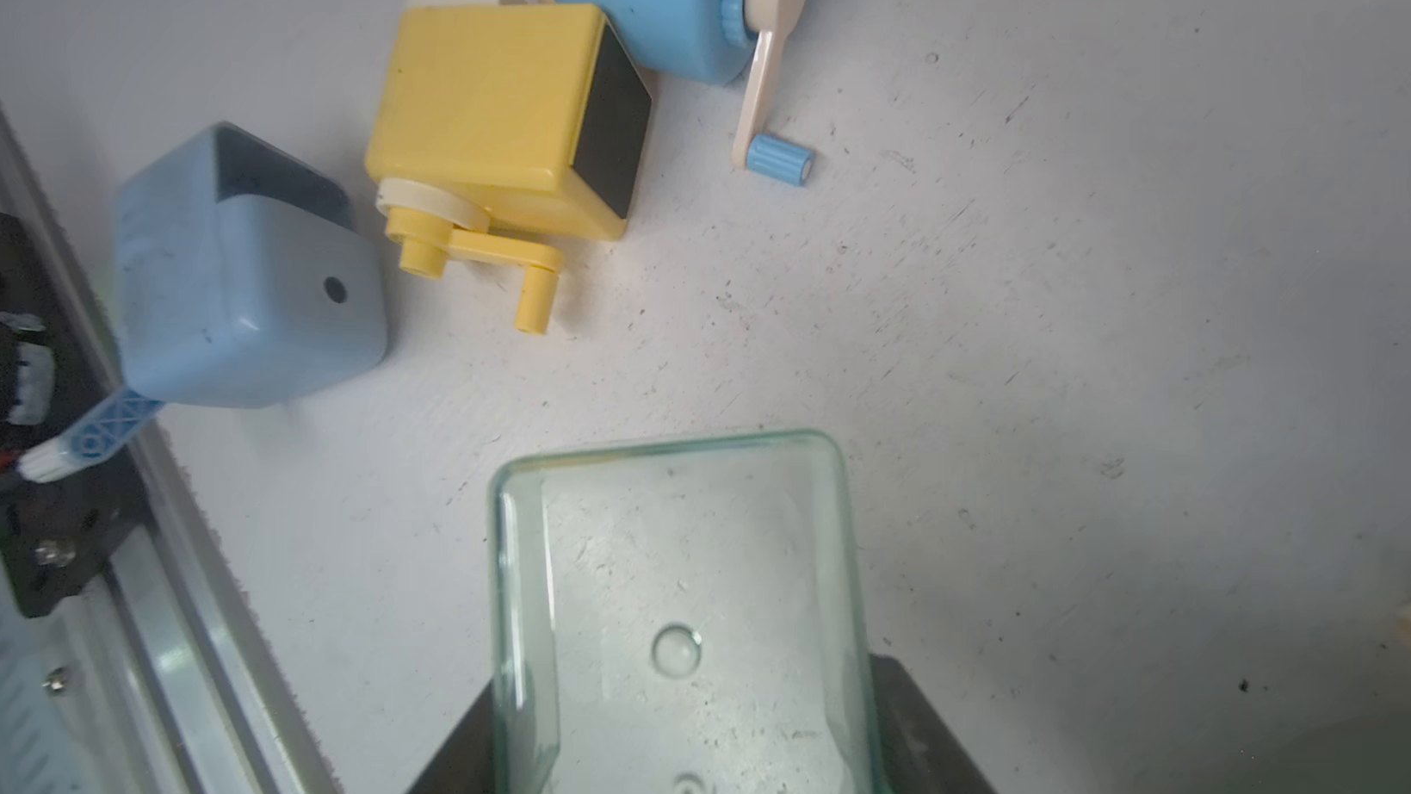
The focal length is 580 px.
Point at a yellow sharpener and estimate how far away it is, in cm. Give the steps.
Location: (517, 101)
Opposite edges: (376, 121), (633, 186)
Size in the image = √((633 - 376)² + (186 - 121)²) = 265 px
Physical size ≈ 8.2 cm
Depth = focal length × physical size / size in the image = 580 × 8.2 / 265 = 17.9 cm
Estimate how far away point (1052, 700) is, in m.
0.14
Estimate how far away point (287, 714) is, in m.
0.21
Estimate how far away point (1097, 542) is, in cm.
14.8
